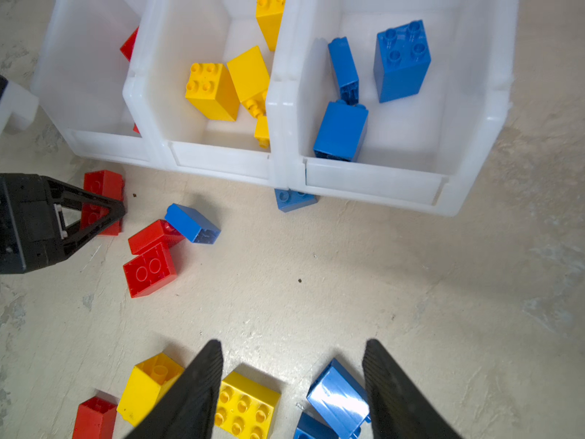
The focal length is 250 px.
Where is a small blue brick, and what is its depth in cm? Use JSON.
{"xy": [294, 198], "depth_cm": 20.9}
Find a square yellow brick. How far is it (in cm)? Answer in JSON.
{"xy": [246, 403], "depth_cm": 19.3}
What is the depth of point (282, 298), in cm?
21.9
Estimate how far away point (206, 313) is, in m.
0.24
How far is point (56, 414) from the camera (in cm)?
26.4
